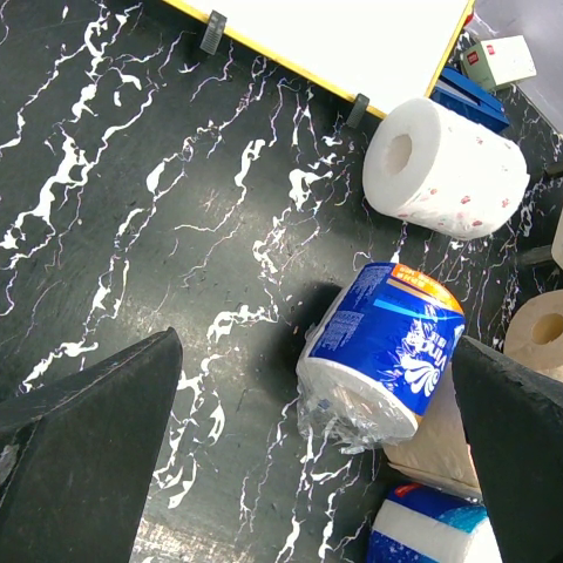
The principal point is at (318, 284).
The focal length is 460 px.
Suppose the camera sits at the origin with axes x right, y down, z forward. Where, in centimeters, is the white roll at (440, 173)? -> (10.2, -9.4, 38.4)
